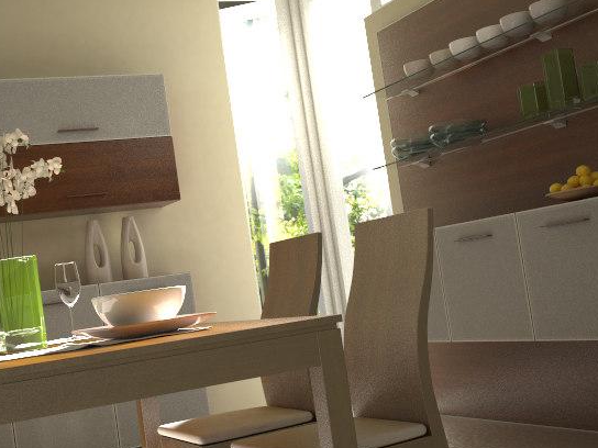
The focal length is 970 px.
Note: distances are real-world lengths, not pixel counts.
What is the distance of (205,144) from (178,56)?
0.60 meters

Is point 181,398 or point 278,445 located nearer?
point 278,445

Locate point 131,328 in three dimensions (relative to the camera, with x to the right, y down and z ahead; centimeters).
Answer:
(-39, 24, 223)

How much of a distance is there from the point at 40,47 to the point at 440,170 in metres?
2.56

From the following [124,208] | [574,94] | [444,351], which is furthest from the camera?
[124,208]

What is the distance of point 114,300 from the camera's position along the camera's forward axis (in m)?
2.29

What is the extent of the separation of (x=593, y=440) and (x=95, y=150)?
10.3ft

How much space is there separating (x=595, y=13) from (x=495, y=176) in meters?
1.00

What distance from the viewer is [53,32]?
6.00 meters

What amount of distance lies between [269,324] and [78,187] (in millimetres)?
3728

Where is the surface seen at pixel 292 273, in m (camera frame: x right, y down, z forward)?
(-0.02, 0.16, 3.19)

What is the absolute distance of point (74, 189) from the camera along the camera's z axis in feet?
18.3

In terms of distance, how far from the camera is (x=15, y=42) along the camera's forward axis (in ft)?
19.3

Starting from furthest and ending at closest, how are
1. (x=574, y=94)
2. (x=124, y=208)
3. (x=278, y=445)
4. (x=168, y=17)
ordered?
(x=168, y=17)
(x=124, y=208)
(x=574, y=94)
(x=278, y=445)

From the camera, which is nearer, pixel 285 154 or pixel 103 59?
pixel 103 59

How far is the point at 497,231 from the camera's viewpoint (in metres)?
4.45

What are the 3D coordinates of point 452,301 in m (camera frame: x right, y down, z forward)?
(0.75, 0.38, 4.80)

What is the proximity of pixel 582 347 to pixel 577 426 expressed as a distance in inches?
15.3

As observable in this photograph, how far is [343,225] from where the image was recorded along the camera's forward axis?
6665mm

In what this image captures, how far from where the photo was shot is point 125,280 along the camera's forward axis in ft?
18.6

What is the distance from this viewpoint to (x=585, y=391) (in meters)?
4.55

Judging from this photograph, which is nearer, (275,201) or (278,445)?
(278,445)

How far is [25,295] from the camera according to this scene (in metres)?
2.57
